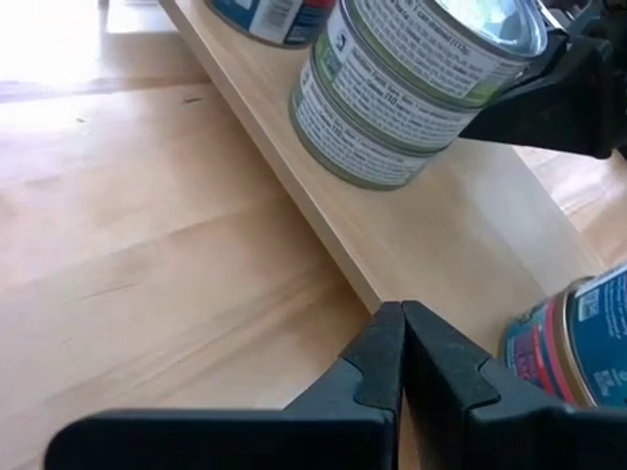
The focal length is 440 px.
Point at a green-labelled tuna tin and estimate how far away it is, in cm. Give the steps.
Position in the image: (411, 120)
Edge pixels: (319, 38), (450, 142)
Span in pixels = sqrt((450 - 319)^2 + (142 - 38)^2) = 167 px
Real span: about 7.9 cm
Depth = focal length * real span / span in pixels = 440 * 7.9 / 167 = 20.8 cm
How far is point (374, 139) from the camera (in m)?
0.208
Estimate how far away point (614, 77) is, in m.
0.207
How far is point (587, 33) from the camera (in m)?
0.227
